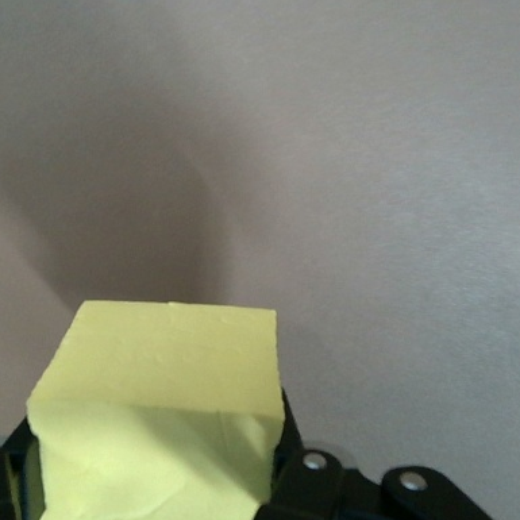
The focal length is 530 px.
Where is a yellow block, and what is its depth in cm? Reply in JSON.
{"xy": [157, 413], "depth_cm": 12.3}
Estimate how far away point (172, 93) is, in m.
0.20
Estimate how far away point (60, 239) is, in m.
0.23
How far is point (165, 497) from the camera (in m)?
0.13
